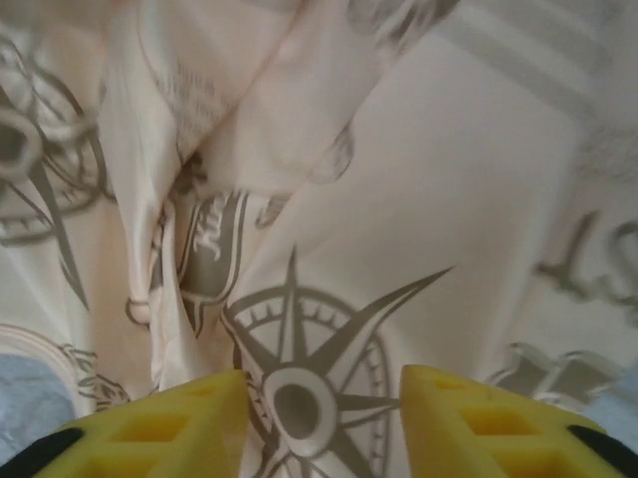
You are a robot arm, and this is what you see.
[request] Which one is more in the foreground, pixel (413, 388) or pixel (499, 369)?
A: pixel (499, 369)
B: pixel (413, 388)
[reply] B
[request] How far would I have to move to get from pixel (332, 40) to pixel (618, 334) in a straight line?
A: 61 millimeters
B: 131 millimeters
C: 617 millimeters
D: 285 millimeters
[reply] B
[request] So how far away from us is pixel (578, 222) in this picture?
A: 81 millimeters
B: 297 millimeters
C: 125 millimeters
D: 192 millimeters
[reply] C
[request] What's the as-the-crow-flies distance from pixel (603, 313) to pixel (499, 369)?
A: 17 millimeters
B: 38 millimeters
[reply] B
